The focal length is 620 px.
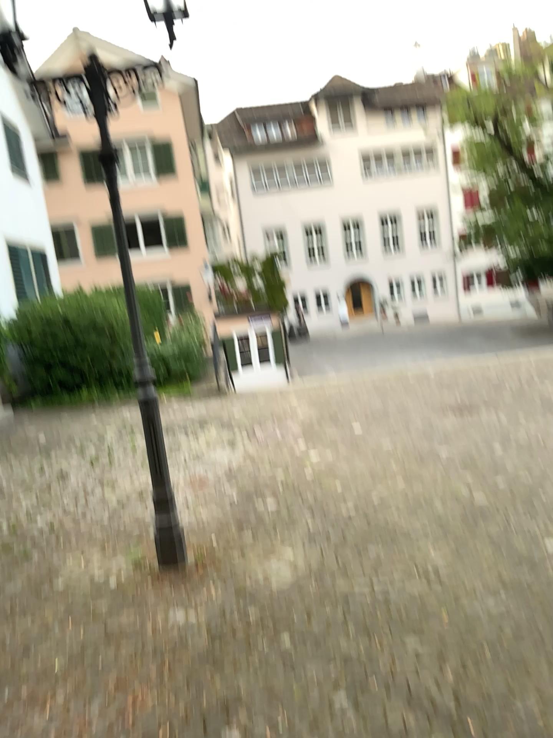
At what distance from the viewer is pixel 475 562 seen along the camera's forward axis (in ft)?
11.8

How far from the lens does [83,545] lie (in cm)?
463

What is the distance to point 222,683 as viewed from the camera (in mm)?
2613

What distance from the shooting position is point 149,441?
384cm

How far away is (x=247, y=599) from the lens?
11.1ft

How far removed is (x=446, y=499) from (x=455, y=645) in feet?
6.98

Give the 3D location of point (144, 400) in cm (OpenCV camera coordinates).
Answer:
(-80, 20, 370)

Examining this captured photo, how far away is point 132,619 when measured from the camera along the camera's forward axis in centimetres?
332

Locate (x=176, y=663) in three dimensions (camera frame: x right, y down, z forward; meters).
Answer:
(-0.47, 1.35, 2.82)

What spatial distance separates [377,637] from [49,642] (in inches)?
65.9

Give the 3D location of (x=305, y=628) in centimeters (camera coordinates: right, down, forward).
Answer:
(13, 127, 301)

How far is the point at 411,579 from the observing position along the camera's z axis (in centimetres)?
345

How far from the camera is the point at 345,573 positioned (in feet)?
11.9

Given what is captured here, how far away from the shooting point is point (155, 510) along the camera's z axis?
154 inches
